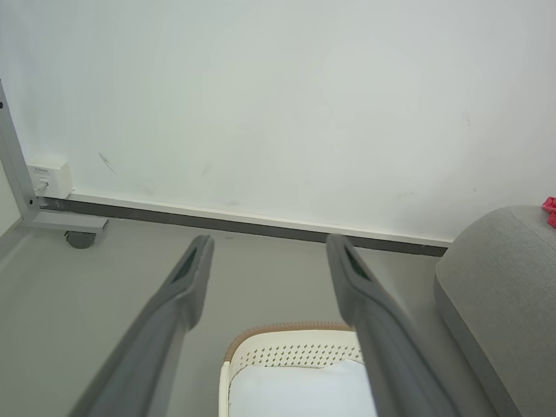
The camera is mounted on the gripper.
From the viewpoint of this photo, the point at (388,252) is 92.8 centimetres away.
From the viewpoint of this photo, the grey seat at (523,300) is 48.5 centimetres away.
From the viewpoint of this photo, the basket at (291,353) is 48.3 centimetres away.
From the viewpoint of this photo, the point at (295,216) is 84.9 centimetres away.
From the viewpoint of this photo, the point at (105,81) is 61.8 centimetres away.
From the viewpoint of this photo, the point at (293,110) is 68.4 centimetres away.
